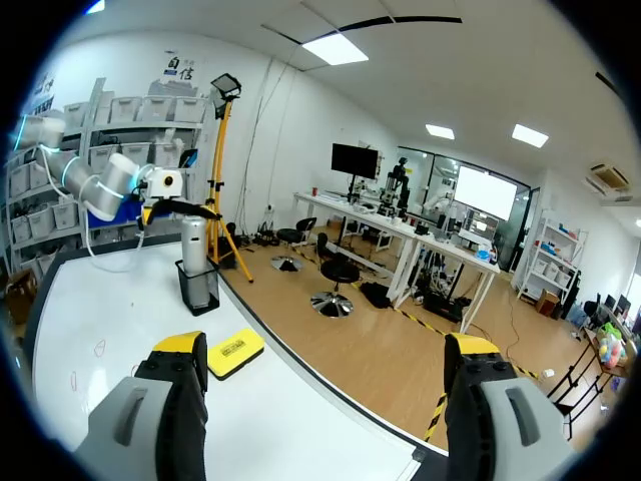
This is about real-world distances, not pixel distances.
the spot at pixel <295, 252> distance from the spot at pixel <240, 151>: 1.52 metres
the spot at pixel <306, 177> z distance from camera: 3.39 metres
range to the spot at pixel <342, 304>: 1.79 metres
